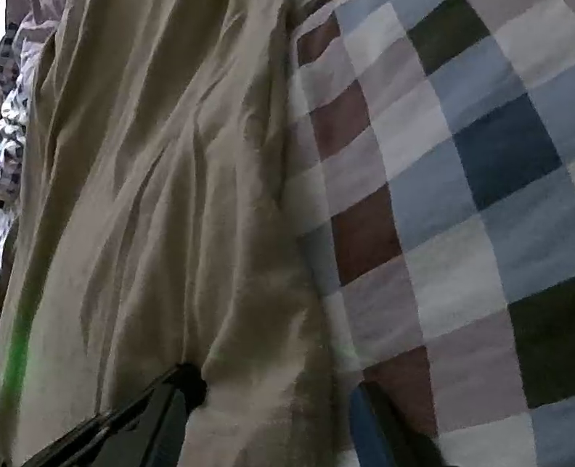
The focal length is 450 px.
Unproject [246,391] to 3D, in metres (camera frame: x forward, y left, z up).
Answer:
(0.142, 0.014, -0.052)

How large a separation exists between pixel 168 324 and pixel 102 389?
6.0 centimetres

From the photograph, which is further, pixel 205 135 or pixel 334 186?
pixel 205 135

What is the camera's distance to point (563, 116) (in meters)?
0.088

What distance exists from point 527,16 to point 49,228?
0.398 m

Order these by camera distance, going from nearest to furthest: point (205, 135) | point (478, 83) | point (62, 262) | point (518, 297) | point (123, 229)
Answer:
1. point (518, 297)
2. point (478, 83)
3. point (205, 135)
4. point (123, 229)
5. point (62, 262)

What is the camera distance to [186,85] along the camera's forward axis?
27.3cm

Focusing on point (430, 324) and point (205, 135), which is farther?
point (205, 135)

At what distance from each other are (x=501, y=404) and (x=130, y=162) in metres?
0.257

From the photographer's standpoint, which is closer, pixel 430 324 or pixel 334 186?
pixel 430 324

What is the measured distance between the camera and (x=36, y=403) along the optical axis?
1.017 feet

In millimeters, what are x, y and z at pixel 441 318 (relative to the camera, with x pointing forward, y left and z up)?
(100, -36, -19)

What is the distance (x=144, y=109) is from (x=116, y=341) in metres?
0.161

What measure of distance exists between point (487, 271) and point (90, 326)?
0.228 m

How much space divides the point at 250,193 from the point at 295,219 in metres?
0.021

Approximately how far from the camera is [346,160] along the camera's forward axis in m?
0.144

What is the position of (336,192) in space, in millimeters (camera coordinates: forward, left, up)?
(144, -16, 13)

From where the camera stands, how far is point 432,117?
0.121 m

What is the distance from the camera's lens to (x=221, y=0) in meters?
0.286

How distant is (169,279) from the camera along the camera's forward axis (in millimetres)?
194

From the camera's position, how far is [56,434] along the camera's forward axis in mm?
257

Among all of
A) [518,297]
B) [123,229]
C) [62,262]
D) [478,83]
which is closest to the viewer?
[518,297]

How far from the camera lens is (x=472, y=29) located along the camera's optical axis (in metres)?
0.116
